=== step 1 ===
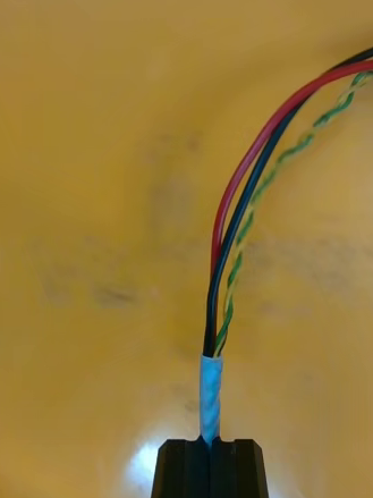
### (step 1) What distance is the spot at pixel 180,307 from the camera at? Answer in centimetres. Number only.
11.6

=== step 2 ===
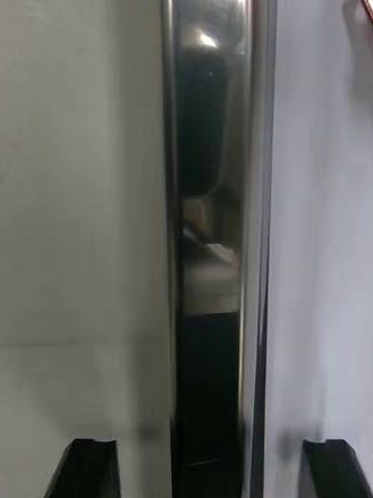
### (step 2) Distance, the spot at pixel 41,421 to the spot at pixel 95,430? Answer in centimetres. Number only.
1.3

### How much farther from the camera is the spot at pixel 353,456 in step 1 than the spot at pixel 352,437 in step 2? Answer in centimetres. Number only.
2.2

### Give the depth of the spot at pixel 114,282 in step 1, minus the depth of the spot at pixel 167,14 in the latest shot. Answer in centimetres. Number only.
6.3

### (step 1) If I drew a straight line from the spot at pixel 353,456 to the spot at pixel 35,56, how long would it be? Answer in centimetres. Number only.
13.6

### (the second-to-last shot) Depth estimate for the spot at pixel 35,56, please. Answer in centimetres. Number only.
9.6

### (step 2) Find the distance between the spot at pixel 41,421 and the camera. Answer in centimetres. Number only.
10.9

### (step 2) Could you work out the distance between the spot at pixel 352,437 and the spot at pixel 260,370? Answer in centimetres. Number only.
3.3

